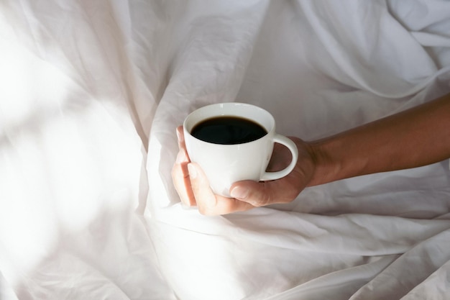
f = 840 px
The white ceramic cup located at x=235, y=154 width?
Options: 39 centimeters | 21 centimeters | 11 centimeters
11 centimeters
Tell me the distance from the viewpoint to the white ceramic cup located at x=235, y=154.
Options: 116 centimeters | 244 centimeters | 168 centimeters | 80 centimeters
80 centimeters
